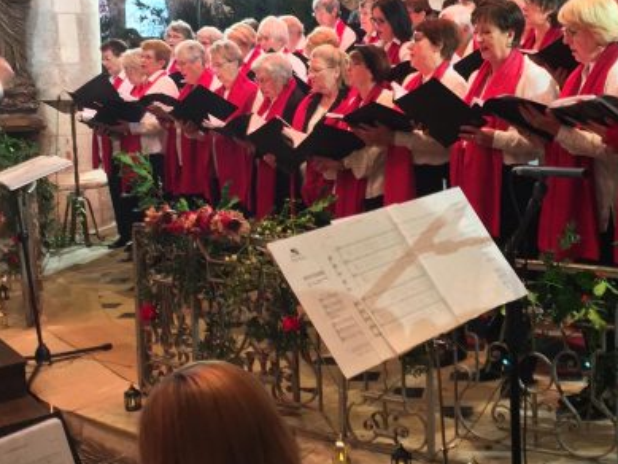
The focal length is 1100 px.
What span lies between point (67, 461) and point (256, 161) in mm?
4177

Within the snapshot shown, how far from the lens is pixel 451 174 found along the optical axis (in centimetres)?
495

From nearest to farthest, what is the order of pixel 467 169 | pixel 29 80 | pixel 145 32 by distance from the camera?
pixel 467 169 < pixel 29 80 < pixel 145 32

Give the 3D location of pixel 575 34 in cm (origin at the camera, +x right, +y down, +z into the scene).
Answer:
(105, -77, 421)

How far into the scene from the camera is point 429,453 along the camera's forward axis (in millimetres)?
4000

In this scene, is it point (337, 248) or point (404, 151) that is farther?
point (404, 151)

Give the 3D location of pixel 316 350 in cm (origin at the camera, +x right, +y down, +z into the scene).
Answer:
(3, 46, 436)

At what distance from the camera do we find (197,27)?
14.4 m

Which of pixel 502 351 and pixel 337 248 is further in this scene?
pixel 502 351

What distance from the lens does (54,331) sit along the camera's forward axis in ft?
21.9

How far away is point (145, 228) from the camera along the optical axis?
492cm

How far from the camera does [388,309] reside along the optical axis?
2.50 meters

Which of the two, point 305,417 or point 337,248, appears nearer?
point 337,248

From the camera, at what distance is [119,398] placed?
5.24 m

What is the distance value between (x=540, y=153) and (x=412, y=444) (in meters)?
1.36

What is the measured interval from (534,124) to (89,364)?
284 centimetres

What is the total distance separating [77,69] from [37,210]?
2405 millimetres

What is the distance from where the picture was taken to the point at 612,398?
384cm

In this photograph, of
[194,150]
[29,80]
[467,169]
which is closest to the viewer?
[467,169]

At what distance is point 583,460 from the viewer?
12.4 feet

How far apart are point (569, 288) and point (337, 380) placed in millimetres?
1558

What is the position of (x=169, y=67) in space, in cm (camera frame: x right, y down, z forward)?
(-105, -124, 828)

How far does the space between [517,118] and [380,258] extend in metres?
1.81
